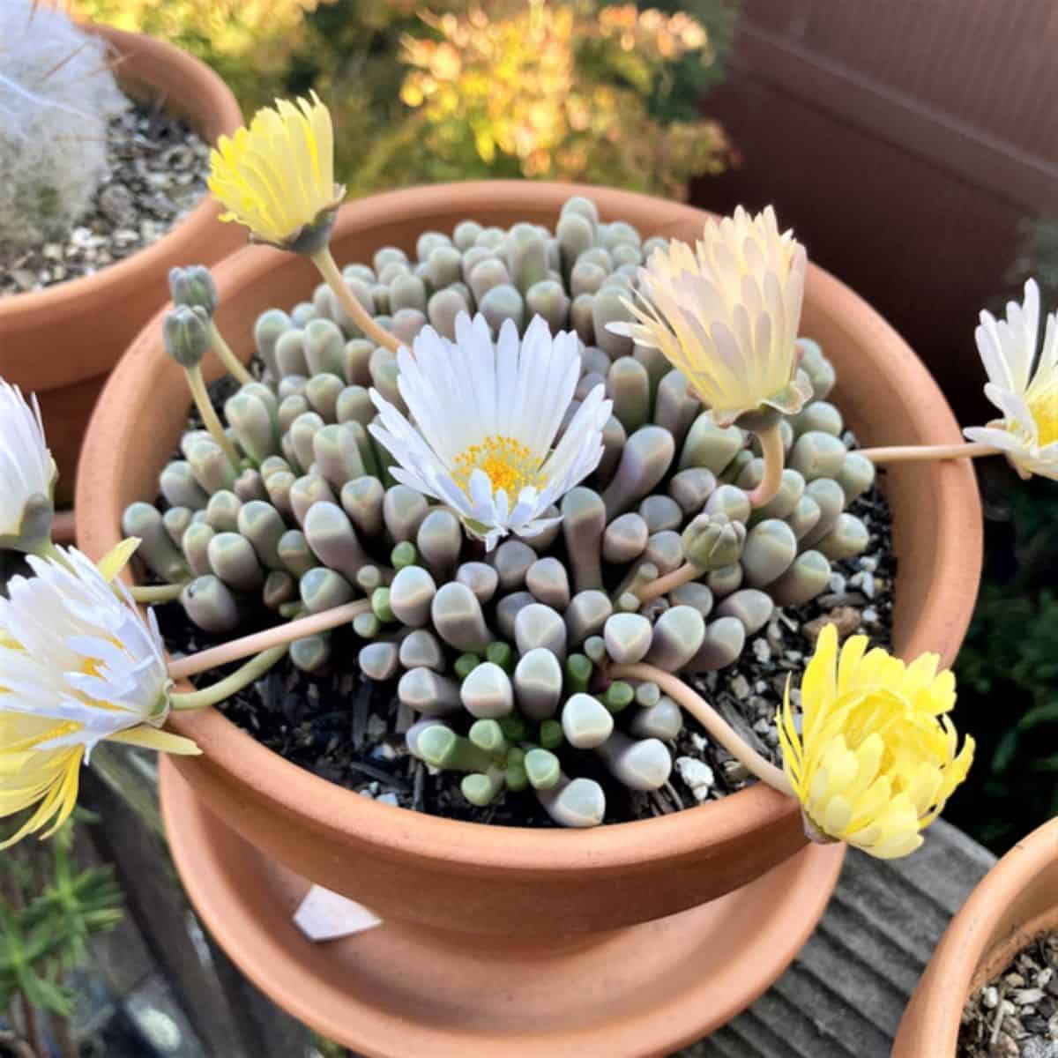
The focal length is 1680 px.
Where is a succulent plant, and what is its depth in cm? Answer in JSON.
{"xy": [519, 593], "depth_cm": 31.9}
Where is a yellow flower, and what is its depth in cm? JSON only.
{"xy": [872, 747], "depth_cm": 26.5}
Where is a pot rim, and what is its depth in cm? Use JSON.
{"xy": [528, 840], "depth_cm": 30.2}
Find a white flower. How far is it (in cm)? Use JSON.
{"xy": [492, 424], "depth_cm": 31.8}
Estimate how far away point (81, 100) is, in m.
0.46
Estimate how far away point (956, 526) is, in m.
0.35
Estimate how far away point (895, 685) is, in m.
0.27
